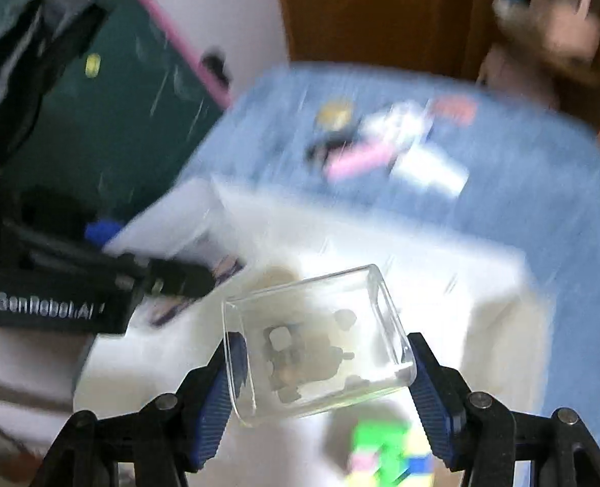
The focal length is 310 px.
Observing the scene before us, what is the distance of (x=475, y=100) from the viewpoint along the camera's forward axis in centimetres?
42.8

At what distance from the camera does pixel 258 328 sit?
4.24 inches

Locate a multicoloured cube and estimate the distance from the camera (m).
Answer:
(389,465), 0.159 m

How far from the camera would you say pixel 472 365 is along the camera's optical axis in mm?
228

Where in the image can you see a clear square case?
[315, 341]

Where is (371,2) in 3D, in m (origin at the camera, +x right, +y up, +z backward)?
(0.271, 1.018, -1.010)

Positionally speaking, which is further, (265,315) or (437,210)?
(437,210)

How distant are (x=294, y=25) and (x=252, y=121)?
1142mm

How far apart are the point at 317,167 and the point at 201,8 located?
0.845 m

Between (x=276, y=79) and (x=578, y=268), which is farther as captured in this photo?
(x=276, y=79)

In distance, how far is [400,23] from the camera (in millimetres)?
1042

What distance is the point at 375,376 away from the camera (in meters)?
0.090

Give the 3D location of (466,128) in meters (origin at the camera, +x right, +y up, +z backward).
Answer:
(0.240, 0.172, -0.392)

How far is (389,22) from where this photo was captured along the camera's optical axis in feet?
3.471

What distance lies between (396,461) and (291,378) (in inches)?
5.19

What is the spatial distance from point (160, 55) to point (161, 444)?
2.180 ft

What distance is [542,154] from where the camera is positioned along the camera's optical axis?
347mm

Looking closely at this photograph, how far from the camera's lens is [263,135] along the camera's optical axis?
0.435 metres

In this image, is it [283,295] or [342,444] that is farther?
[342,444]
